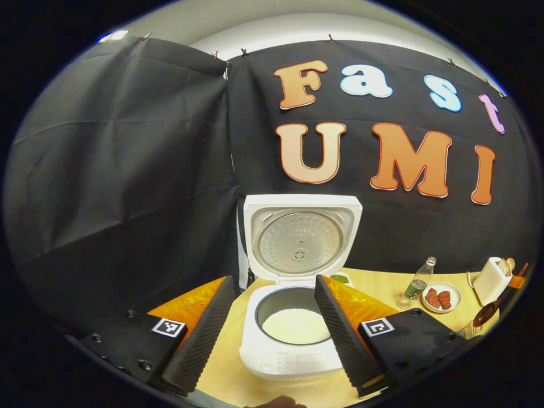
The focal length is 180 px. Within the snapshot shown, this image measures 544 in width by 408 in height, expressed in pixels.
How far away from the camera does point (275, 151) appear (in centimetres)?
89.1

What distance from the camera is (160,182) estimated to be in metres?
0.61

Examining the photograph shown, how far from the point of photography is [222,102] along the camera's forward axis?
898 millimetres

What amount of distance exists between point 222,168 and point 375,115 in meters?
0.80

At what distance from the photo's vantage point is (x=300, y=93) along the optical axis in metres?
0.73

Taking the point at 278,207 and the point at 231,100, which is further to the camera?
the point at 231,100

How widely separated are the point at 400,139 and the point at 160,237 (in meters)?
1.05

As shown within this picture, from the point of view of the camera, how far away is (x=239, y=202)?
41.28 inches

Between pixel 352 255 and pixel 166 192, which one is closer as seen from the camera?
pixel 166 192

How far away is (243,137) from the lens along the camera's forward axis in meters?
0.94

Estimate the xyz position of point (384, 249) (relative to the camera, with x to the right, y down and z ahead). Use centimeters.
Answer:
(49.4, 22.3, 66.3)

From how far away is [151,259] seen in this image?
1.898 feet

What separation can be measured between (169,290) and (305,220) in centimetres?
73.4

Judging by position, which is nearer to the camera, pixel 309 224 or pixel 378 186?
pixel 309 224

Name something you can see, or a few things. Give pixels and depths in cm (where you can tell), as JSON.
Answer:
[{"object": "pale wood tabletop", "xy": [380, 283], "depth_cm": 54.7}, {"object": "white boxy plastic rice cooker", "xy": [296, 339]}]

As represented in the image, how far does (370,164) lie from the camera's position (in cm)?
62.9

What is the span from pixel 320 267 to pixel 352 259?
427 mm

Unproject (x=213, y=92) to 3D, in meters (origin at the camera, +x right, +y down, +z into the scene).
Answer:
(-0.339, -0.732, 0.823)
